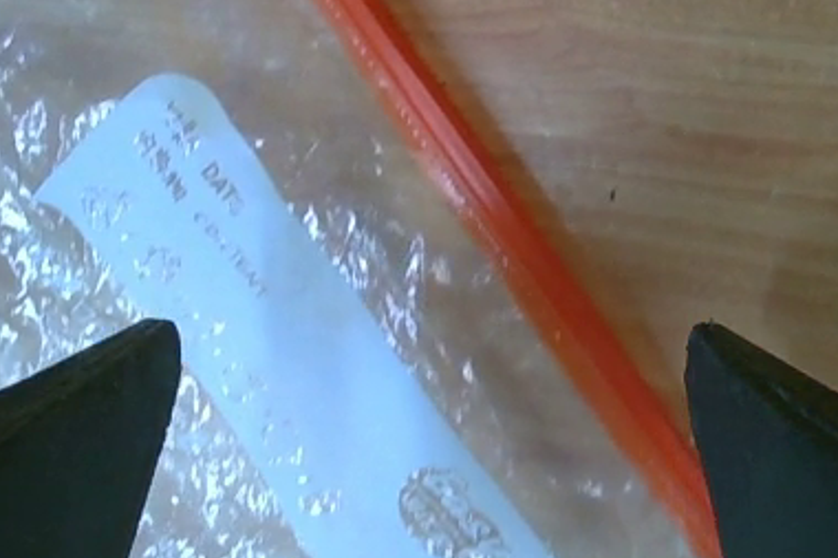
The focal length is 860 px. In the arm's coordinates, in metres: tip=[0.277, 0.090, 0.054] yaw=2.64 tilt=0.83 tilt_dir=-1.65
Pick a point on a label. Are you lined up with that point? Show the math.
Label: at (415, 537)
Spot straight below the gripper: (513, 301)
Error right in the picture ≈ -0.025 m
Error up in the picture ≈ -0.060 m
Picture right, in the arm's axes = (cos(yaw), sin(yaw)) = (cos(2.64), sin(2.64)) = (-0.877, 0.481)
Picture up, in the arm's axes = (-sin(yaw), cos(yaw)) = (-0.481, -0.877)
Move = error right · picture right + error up · picture up = -0.025 · (-0.877, 0.481) + (-0.060) · (-0.481, -0.877) = (0.051, 0.041) m
New position = tip + move = (0.277, 0.090) + (0.051, 0.041) = (0.328, 0.131) m
Length of the move = √(0.051² + 0.041²) = 0.065 m
Lined up (within 0.02 m)? 0.065 ≥ 0.02, so no
